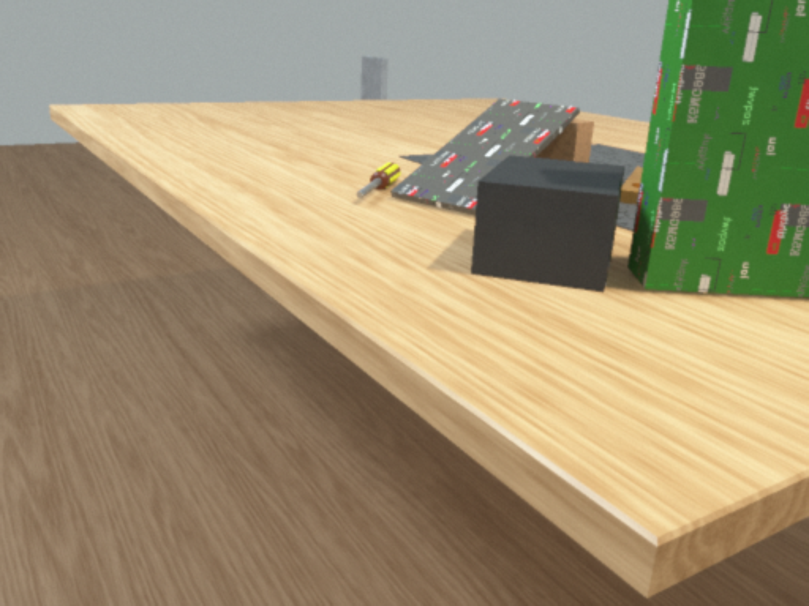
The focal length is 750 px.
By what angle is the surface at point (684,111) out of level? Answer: 90 degrees.
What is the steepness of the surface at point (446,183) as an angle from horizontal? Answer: 23 degrees.
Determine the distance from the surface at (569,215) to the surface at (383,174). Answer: 32.8 cm.
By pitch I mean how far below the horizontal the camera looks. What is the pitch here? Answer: 20 degrees.
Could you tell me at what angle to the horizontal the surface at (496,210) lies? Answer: 90 degrees.
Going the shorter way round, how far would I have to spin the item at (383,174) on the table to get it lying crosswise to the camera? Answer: 77 degrees.
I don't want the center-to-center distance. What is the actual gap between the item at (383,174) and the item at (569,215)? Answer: 15.4 cm.
